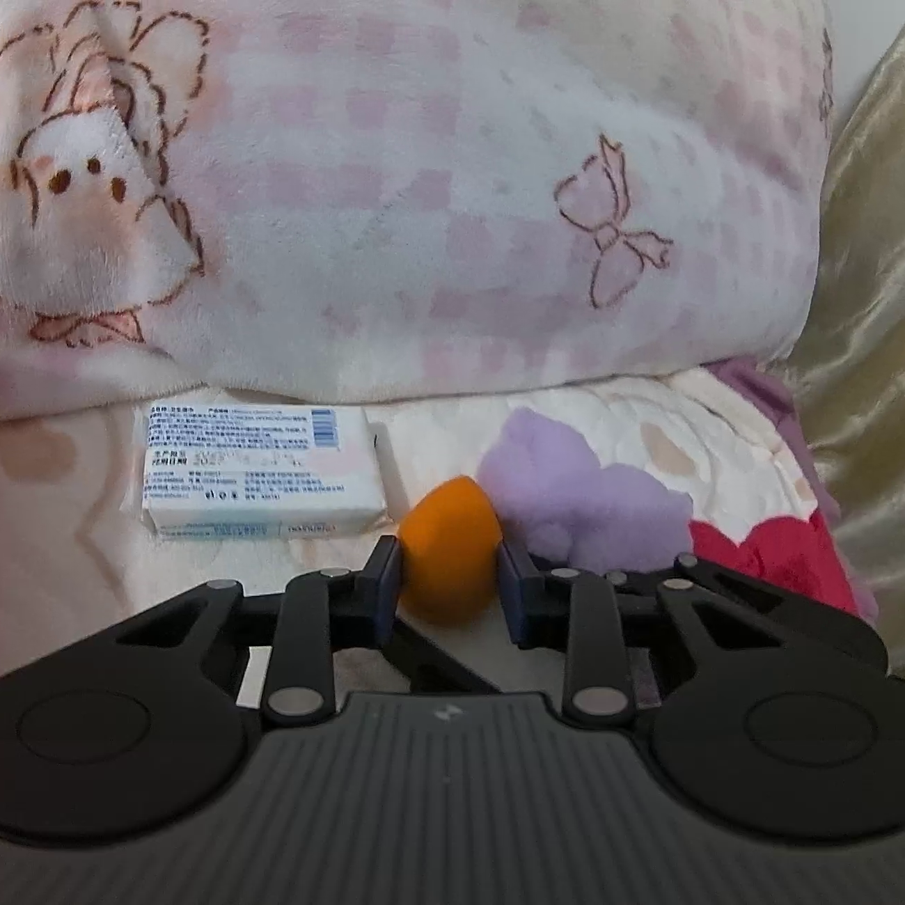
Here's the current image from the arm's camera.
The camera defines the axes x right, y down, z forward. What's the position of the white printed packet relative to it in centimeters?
(-5.7, 1.6, 15.4)

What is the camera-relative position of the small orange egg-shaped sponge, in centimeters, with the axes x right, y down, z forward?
(0.2, 3.5, 14.7)

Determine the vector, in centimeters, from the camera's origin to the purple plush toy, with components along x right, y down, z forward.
(4.6, 2.3, 17.4)

